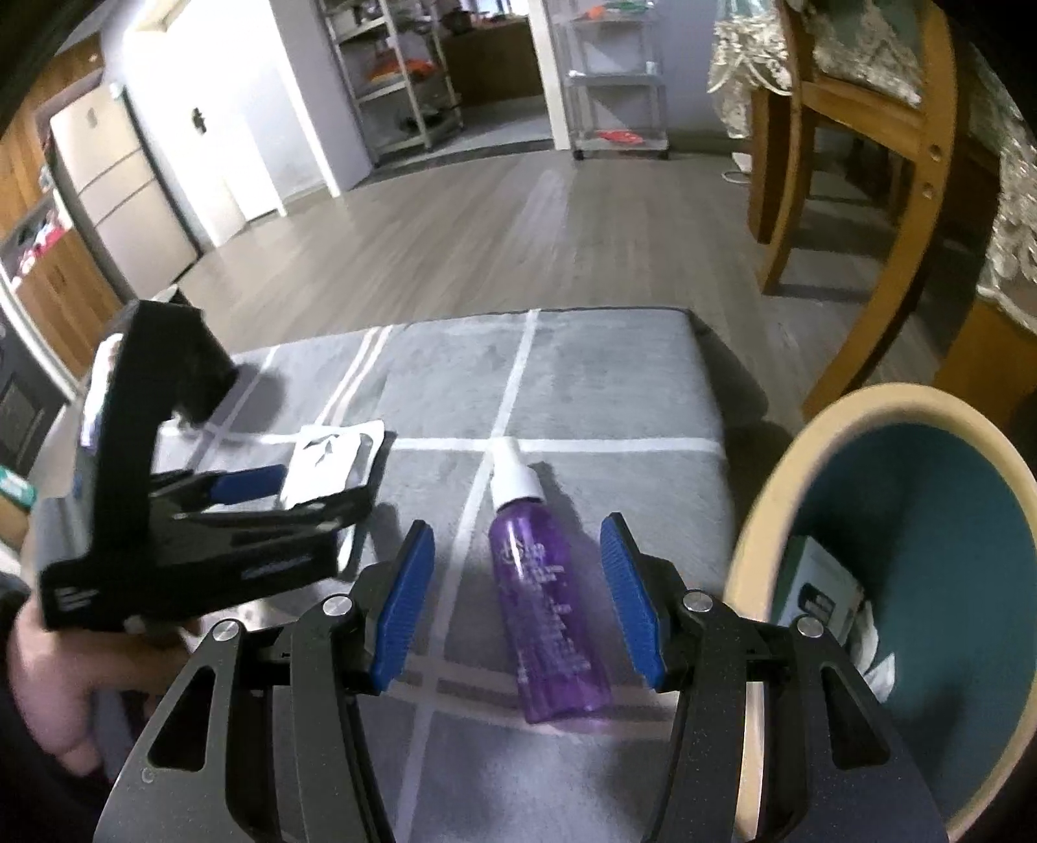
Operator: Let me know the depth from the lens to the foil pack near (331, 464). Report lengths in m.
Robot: 0.220 metres
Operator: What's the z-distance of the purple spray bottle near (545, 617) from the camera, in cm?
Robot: 12.6 centimetres
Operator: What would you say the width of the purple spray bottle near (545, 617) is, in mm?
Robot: 30 millimetres
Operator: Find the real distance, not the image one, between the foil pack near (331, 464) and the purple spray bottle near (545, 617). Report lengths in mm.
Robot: 160 millimetres
